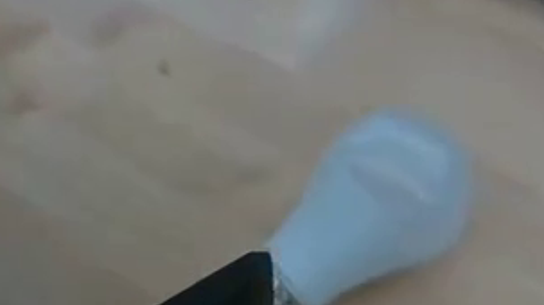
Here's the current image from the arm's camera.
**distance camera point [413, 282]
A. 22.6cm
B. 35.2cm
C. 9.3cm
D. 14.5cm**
A

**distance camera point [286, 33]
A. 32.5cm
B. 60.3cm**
A

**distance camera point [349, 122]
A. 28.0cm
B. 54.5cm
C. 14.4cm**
A

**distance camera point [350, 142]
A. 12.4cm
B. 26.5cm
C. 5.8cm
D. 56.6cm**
B

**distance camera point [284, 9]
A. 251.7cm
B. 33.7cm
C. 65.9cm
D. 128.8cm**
B

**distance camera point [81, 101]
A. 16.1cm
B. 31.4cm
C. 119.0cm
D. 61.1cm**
B

